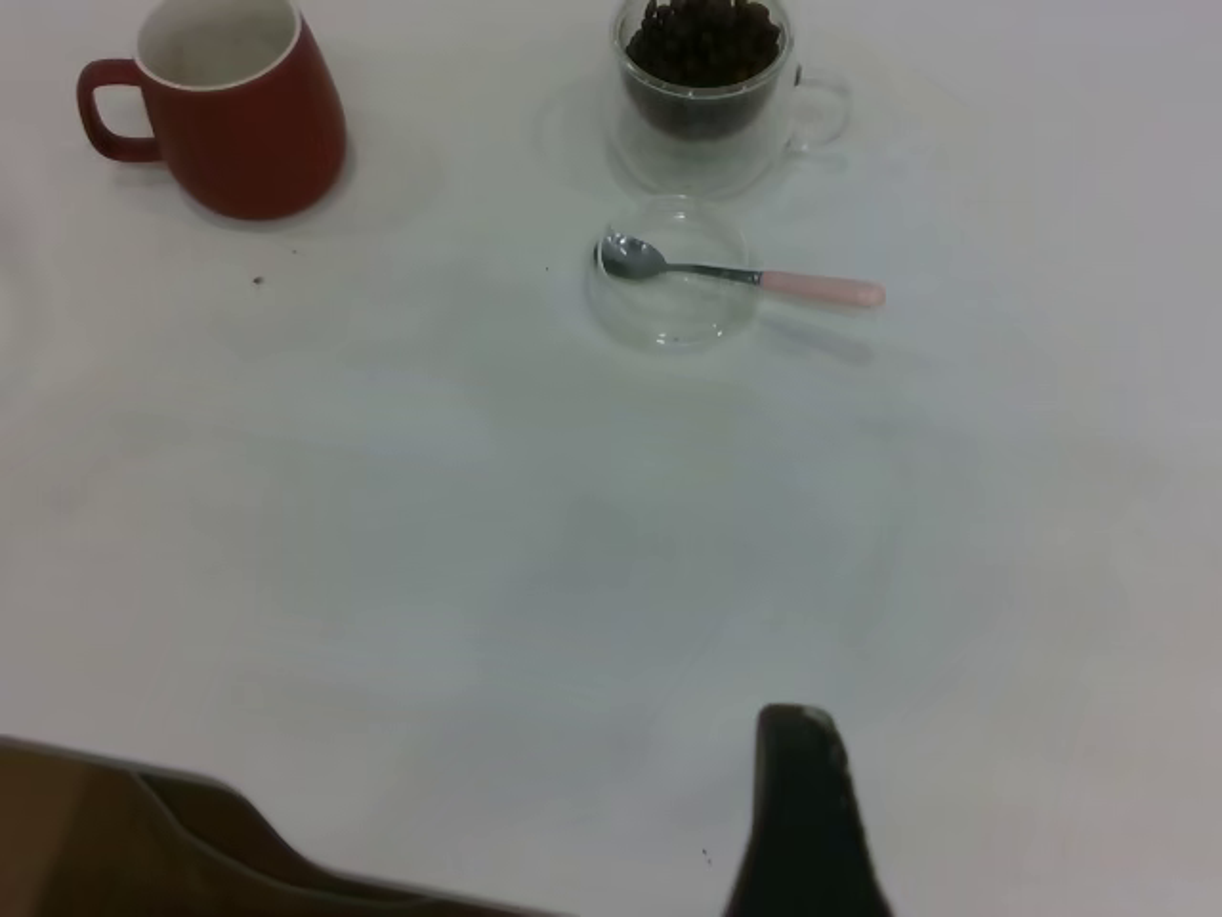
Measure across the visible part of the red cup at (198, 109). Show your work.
Real span ~ 13.7 cm
Endpoints: (81, 109), (340, 109)
Apparent span = 340 - 81 = 259 px
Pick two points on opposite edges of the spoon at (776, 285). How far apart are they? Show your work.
Real span ~ 14.4 cm
Endpoints: (598, 251), (876, 305)
Apparent span = sqrt((876 - 598)**2 + (305 - 251)**2) = 283 px
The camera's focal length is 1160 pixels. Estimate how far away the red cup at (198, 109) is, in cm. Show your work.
Distance from the camera = focal length * real span / apparent span = 1160 * 13.7 / 259 = 61.4 cm
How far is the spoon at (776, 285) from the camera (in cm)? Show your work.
Distance from the camera = focal length * real span / apparent span = 1160 * 14.4 / 283 = 59.0 cm
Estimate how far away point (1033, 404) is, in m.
0.552
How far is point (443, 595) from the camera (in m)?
0.517
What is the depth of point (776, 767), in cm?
10.9
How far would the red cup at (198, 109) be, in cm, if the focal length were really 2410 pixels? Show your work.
Distance from the camera = focal length * real span / apparent span = 2410 * 13.7 / 259 = 127.5 cm
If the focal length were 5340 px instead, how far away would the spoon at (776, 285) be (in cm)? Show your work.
Distance from the camera = focal length * real span / apparent span = 5340 * 14.4 / 283 = 271.7 cm
